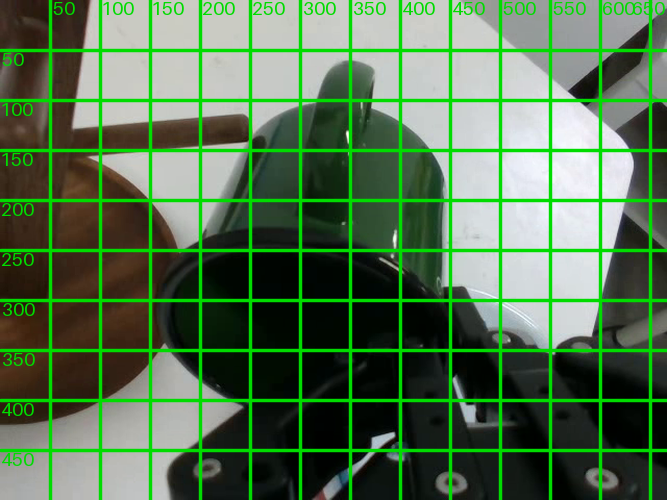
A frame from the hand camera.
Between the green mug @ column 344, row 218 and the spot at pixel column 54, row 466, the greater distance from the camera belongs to the spot at pixel column 54, row 466.
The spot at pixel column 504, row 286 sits 48 centimeters from the camera.
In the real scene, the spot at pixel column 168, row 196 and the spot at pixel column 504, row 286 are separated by 26 centimeters, point to point.
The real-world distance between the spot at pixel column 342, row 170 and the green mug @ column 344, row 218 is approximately 1 centimeter.
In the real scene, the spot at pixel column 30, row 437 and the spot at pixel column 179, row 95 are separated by 23 centimeters, point to point.
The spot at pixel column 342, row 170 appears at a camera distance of 15 centimeters.
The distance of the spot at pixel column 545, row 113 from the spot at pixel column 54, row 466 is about 50 centimeters.
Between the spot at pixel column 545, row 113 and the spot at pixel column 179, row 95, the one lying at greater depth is the spot at pixel column 545, row 113.
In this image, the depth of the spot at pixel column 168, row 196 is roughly 38 centimeters.
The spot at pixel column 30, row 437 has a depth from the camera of 29 centimeters.
